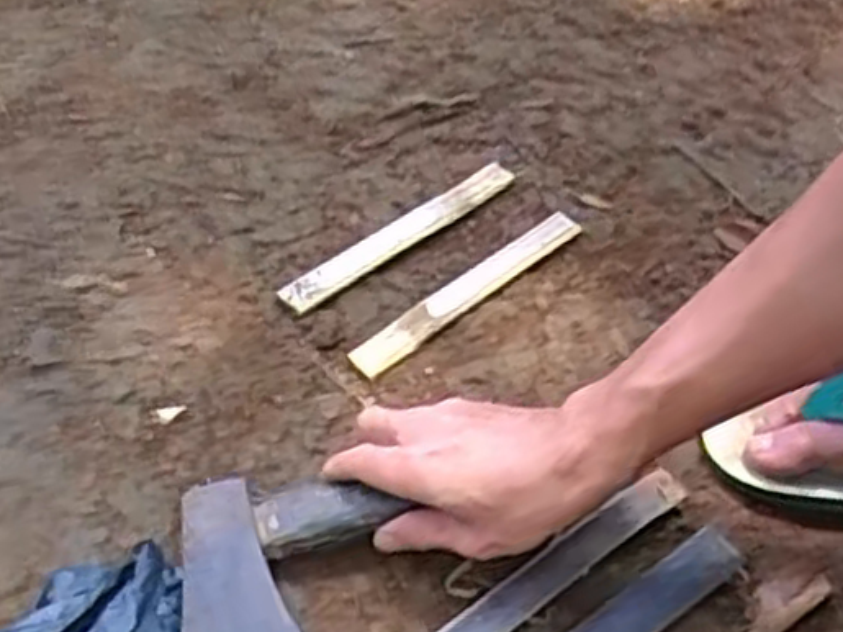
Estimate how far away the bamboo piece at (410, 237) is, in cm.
79.5
